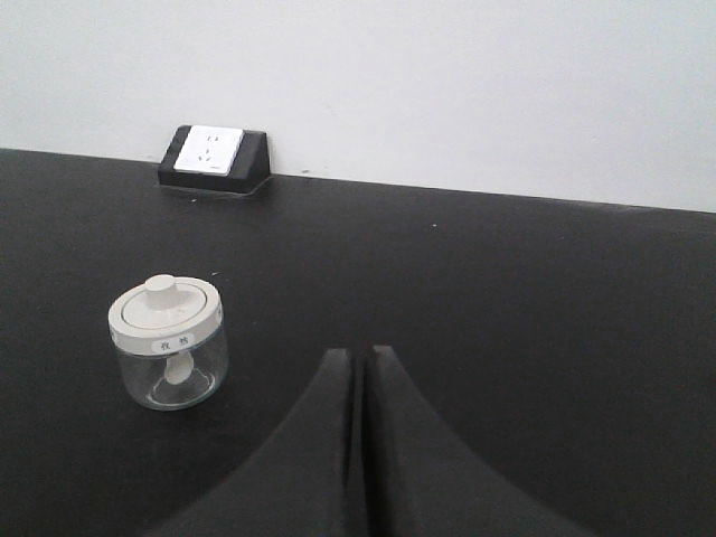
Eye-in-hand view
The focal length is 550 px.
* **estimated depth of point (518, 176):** 0.801 m
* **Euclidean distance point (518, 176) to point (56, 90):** 0.748 m
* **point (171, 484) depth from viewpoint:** 0.377 m
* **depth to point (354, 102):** 0.803 m
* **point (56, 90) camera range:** 0.912 m
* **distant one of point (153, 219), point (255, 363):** point (153, 219)
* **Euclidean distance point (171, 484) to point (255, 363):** 0.130 m
